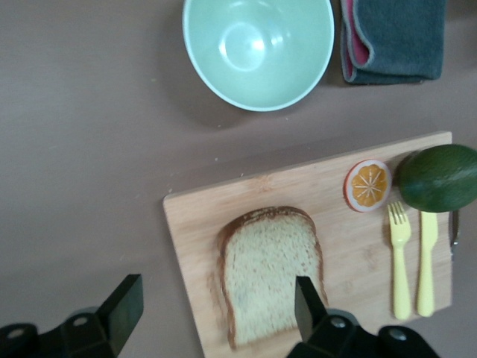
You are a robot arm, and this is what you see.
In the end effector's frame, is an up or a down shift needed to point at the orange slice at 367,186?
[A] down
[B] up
[B]
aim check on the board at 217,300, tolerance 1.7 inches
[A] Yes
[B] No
[B]
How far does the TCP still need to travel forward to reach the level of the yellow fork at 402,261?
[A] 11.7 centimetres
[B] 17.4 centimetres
[B]
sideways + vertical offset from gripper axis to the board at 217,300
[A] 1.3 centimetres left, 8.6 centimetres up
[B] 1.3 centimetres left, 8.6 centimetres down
[B]
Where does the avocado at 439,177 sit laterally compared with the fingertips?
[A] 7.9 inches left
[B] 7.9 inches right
[B]
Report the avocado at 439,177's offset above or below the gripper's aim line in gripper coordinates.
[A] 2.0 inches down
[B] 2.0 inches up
[B]
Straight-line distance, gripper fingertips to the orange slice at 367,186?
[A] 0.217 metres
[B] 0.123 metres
[A]
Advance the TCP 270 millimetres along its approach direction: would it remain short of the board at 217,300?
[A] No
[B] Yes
[A]
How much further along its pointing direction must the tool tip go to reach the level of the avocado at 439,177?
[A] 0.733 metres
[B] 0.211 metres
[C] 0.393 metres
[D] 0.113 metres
[D]
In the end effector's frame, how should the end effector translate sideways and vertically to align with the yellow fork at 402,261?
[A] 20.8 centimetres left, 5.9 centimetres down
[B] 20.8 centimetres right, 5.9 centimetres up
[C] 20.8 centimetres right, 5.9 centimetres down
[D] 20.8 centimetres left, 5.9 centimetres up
[C]
